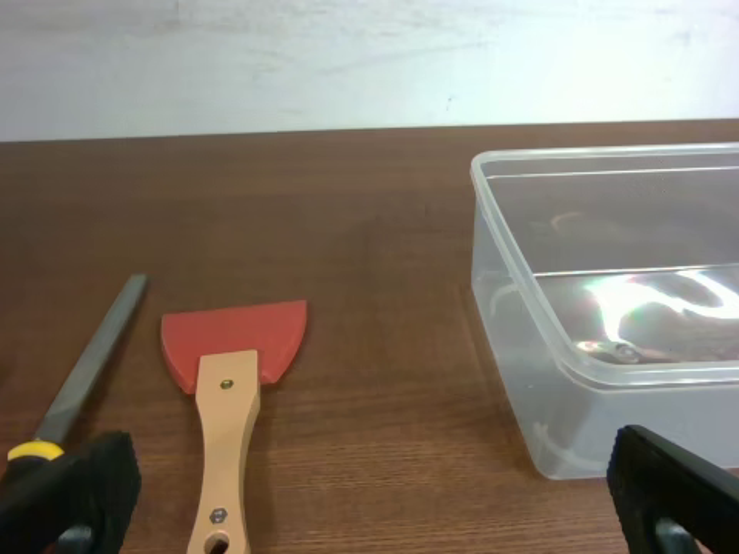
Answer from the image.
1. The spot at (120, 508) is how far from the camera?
9.1 cm
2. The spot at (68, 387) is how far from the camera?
29.5 cm
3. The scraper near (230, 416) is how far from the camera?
26.5 cm
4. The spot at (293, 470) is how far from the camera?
25.8 cm
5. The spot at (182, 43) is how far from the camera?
54.3 cm
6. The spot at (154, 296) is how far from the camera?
36.8 cm
